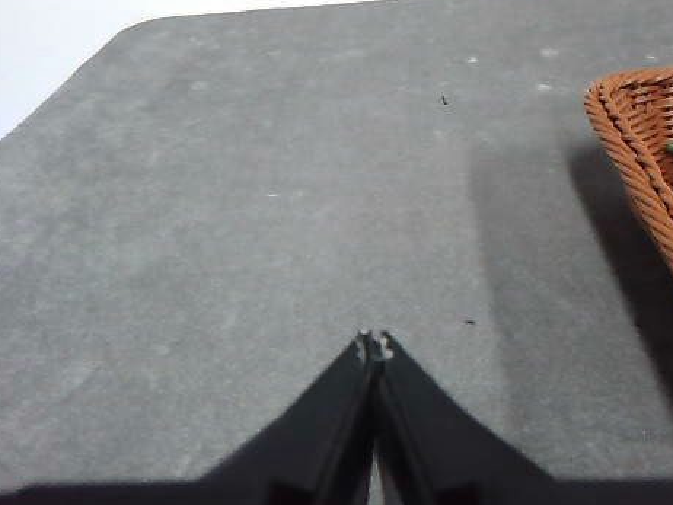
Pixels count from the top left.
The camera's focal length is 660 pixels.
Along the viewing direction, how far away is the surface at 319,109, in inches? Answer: 19.8 inches
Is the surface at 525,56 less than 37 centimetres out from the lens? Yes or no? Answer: no
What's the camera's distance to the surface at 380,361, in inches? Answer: 4.6 inches
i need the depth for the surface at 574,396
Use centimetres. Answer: 26.0 centimetres
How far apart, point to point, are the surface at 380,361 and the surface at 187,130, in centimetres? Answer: 41.7 centimetres
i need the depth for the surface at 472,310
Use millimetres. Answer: 306 millimetres
